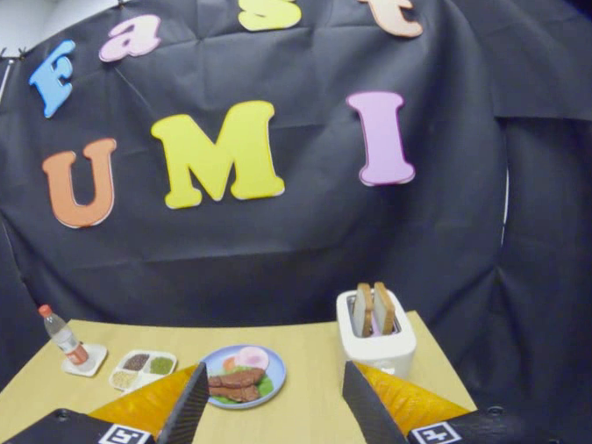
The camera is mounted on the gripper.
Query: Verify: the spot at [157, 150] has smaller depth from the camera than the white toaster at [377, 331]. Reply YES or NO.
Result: NO
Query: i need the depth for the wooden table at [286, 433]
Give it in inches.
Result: Roughly 14.1 inches from the viewpoint.
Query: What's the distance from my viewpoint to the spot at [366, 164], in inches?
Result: About 29.0 inches from the camera.
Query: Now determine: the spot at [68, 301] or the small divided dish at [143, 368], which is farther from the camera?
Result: The spot at [68, 301] is farther.
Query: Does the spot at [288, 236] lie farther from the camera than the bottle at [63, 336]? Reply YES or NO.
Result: YES
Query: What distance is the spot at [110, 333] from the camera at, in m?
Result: I'd say 0.660 meters.
